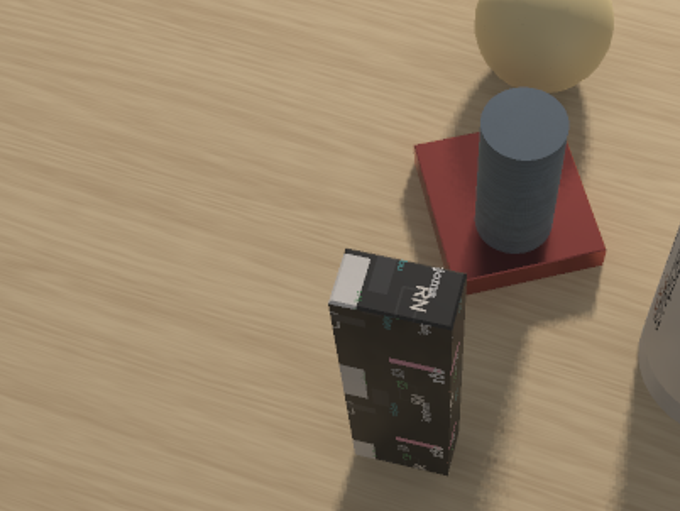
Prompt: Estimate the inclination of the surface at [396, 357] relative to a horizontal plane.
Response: about 90°

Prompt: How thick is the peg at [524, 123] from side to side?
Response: about 30 millimetres

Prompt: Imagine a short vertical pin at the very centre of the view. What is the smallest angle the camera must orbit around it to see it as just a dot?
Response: about 29°

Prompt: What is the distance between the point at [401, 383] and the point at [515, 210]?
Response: about 94 millimetres

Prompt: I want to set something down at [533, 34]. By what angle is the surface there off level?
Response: about 50°

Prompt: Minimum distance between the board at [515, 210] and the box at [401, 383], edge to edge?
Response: about 51 millimetres

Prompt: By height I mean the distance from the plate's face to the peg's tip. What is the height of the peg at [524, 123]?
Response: about 64 millimetres

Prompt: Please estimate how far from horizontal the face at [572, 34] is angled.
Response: about 52°

